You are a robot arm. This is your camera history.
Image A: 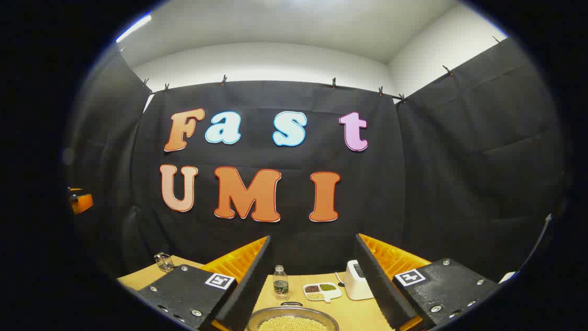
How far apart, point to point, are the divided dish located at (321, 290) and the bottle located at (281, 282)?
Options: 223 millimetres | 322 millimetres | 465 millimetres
223 millimetres
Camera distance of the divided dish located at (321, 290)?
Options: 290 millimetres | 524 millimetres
524 millimetres
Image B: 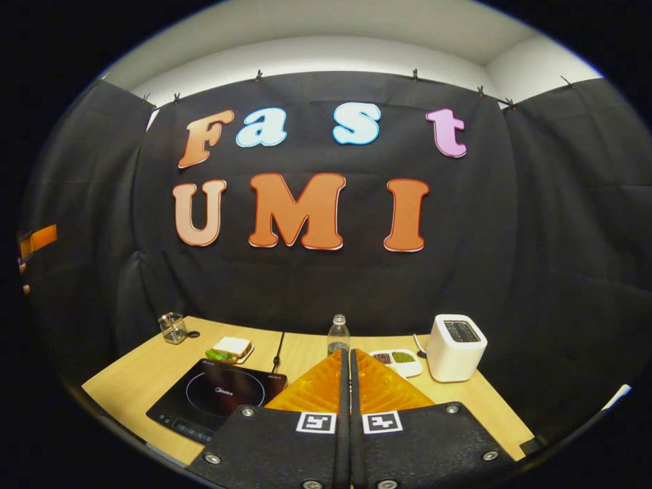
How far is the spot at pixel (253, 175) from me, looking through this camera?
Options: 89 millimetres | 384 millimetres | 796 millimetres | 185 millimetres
796 millimetres
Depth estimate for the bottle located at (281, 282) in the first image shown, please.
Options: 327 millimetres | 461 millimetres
461 millimetres
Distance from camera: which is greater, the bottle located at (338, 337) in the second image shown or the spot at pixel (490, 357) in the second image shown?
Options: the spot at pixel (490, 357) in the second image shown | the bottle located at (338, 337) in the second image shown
the spot at pixel (490, 357) in the second image shown
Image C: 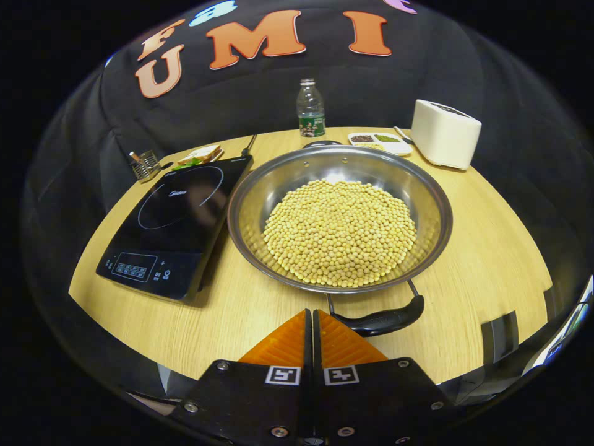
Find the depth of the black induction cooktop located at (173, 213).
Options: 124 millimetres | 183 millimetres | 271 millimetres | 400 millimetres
271 millimetres
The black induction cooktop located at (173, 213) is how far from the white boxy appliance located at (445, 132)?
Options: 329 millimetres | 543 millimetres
543 millimetres
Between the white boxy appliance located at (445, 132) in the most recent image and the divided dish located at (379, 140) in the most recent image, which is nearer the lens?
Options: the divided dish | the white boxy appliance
the white boxy appliance
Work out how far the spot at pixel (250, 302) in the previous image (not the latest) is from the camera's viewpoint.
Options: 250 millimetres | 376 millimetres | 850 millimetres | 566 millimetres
850 millimetres
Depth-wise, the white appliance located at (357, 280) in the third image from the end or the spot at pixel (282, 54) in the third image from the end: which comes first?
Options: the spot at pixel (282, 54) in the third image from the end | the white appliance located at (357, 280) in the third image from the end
the white appliance located at (357, 280) in the third image from the end
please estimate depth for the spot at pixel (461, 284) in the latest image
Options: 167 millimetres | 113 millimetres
167 millimetres
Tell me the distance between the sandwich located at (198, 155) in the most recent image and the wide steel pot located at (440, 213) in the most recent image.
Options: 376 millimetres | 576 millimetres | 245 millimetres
576 millimetres
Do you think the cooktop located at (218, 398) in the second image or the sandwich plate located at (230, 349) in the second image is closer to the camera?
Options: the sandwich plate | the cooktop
the cooktop
